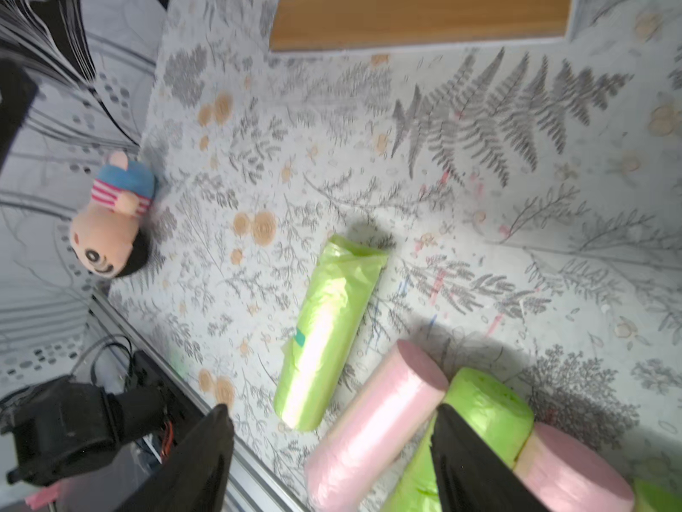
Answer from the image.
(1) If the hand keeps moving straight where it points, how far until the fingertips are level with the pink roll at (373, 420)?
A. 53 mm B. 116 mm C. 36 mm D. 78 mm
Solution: D
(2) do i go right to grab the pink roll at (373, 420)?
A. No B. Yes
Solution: B
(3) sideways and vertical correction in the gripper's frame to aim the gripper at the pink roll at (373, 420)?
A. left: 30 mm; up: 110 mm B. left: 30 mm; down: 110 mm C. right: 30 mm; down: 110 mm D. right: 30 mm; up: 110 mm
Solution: C
